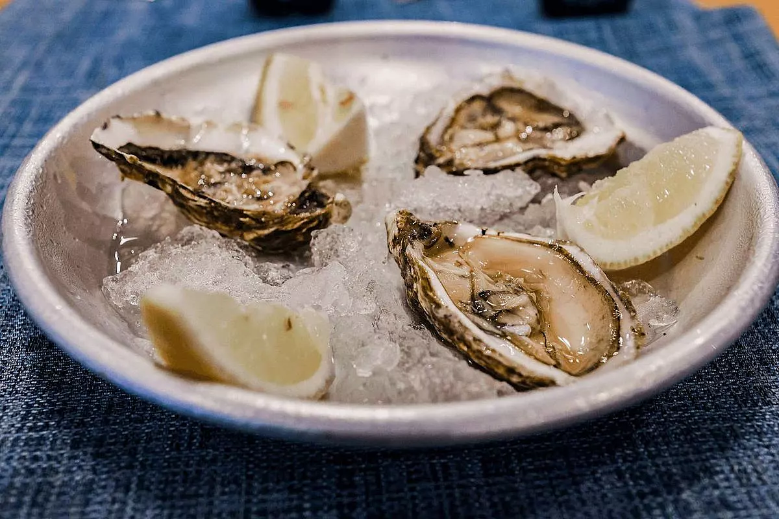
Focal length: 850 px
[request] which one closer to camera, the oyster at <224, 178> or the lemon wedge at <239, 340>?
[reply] the lemon wedge
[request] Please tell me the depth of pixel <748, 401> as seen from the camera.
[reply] about 261 millimetres
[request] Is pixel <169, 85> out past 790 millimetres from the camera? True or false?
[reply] false
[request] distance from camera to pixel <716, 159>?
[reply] about 288 millimetres
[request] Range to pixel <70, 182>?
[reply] about 303 millimetres
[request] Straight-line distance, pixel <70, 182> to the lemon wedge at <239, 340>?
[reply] about 113 millimetres
